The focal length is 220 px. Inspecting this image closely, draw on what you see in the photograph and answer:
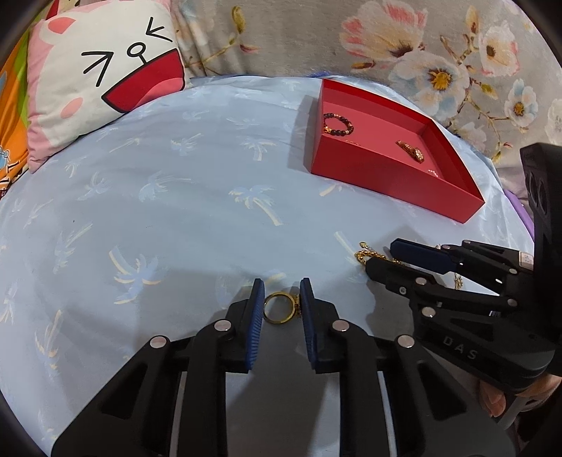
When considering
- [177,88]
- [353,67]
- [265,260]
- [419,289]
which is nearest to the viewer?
[419,289]

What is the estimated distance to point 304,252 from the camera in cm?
15.4

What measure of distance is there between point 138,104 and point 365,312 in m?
0.434

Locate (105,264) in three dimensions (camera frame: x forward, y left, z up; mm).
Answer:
(115, 125, -26)

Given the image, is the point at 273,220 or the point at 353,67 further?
the point at 353,67

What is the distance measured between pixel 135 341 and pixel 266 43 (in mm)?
529

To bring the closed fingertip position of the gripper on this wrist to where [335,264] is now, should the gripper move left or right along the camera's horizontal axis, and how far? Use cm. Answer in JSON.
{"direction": "right", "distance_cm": 4.0}

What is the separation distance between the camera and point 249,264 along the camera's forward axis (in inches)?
5.49

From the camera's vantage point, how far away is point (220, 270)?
133 millimetres

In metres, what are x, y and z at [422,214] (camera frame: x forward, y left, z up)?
(0.216, -0.167, 0.016)

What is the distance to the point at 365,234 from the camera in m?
0.177

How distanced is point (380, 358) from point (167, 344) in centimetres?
7.7

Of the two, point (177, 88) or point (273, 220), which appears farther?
point (177, 88)

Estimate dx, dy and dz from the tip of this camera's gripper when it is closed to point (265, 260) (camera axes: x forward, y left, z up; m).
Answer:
(0.013, 0.010, 0.013)

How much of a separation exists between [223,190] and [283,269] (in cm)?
8.9

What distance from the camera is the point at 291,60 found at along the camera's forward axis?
1.238 ft

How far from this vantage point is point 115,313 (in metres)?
0.097

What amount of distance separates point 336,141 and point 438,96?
451mm

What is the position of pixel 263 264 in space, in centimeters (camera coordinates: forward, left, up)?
(14.2, 1.2, -2.4)

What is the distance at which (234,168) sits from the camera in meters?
0.206

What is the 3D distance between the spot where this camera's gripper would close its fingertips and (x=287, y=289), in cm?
0.6

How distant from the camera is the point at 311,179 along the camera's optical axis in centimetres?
21.5

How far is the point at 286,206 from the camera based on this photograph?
0.182m

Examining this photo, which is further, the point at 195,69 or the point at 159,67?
the point at 195,69

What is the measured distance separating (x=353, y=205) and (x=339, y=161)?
4.6cm

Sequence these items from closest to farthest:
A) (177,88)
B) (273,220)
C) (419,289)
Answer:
(419,289) < (273,220) < (177,88)

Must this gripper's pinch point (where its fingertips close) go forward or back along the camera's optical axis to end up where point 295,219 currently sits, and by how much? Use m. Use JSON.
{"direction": "forward", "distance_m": 0.043}
